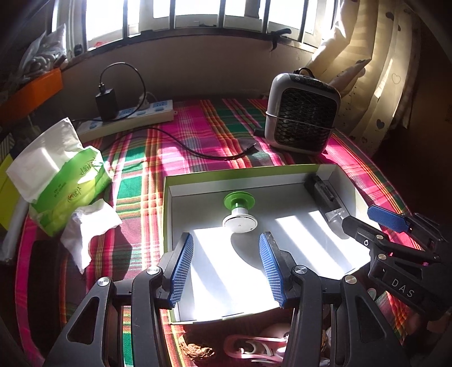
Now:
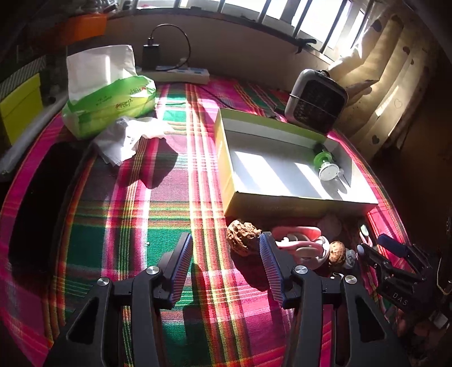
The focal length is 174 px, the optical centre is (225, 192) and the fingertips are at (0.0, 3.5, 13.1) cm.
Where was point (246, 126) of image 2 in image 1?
[203, 187]
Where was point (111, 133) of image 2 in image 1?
[71, 231]
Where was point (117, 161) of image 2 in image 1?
[80, 269]
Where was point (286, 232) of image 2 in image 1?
[242, 340]
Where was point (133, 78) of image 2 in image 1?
[79, 154]
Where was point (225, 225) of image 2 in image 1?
[183, 340]
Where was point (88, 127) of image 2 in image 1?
[52, 227]
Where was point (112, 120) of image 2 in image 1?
[69, 215]
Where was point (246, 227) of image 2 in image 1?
[200, 353]
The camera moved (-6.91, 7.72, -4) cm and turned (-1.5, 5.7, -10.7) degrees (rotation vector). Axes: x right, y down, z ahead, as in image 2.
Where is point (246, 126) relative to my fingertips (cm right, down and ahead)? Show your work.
Same point in image 1: (203, 187)
Lens distortion: small
With the camera's turn undone = (203, 187) rotated by (1.5, -5.7, 10.7) degrees = (187, 177)
Parallax in x = 187 − 246 = -59 px
Pixels from centre = 187 − 225 = -38 px
Depth = (focal length × move right − pixels from centre × move ahead) ÷ parallax = (174 × (-6.91) − (-38) × (-4)) ÷ (-59) = (-1202.34 − 152) ÷ (-59) = -1354.34 ÷ (-59) = 23.0 cm
Right of the camera ≈ 2.9 cm
Down from the camera ≈ -9.1 cm
Offset = (right, down, depth) − fingertips = (2.9, -9.1, 23.0) − (0.0, 3.5, 13.1) = (2.9, -12.6, 9.9) cm
Is that point where the fingertips would close? no
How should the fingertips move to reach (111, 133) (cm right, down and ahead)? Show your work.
Same point in image 1: (71, 231)
Lens distortion: too large to triangulate
Estimated depth ≈ 16.6 cm
Right of the camera ≈ -13.6 cm
Down from the camera ≈ -6.9 cm
Offset = (right, down, depth) − fingertips = (-13.6, -6.9, 16.6) − (0.0, 3.5, 13.1) = (-13.6, -10.4, 3.5) cm
Is that point where the fingertips would close? no
